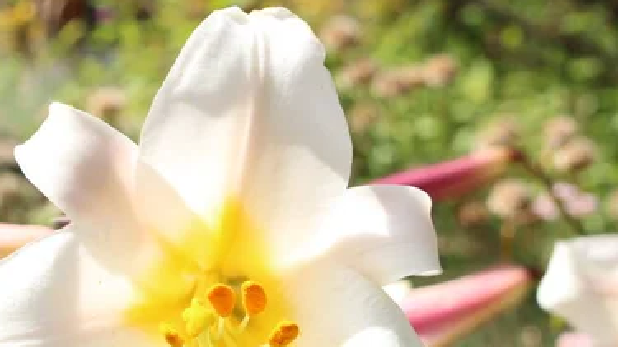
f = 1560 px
- How far off is the pink lily bud at column 457, row 173 from whoever took this picture?
- It's roughly 46.4 centimeters from the lens.
